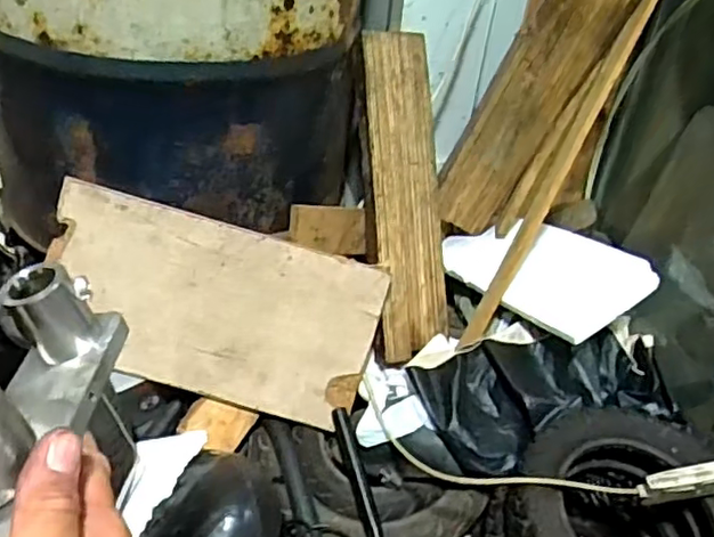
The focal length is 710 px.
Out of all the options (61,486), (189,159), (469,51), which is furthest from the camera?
(469,51)

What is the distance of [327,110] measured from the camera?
3.393ft

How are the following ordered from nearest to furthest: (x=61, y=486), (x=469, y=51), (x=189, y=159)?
1. (x=61, y=486)
2. (x=189, y=159)
3. (x=469, y=51)

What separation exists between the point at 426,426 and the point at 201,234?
0.388 meters

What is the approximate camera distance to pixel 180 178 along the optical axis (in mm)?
940

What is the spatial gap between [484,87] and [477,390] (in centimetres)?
51.8

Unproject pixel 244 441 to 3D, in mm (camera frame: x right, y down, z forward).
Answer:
(-156, 241, 982)

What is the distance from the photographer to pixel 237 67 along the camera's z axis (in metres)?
0.879

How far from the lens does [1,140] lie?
0.996 meters

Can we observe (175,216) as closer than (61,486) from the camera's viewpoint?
No

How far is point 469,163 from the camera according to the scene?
1.090m

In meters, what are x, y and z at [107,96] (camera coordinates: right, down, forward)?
(-0.313, -0.216, 0.885)

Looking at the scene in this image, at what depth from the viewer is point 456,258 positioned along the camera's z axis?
1108 millimetres

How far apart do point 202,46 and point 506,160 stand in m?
0.485

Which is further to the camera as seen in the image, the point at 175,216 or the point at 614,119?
the point at 614,119

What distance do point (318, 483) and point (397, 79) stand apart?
58.1 centimetres

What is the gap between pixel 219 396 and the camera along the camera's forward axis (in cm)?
96.4

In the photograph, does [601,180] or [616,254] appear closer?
[616,254]

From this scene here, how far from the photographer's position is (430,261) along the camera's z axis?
1.007 meters

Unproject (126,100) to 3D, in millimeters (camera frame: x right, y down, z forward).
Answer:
(-291, -211, 888)

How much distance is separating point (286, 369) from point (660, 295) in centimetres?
52.5

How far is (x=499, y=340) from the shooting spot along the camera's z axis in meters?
0.955

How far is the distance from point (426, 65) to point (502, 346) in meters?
0.431
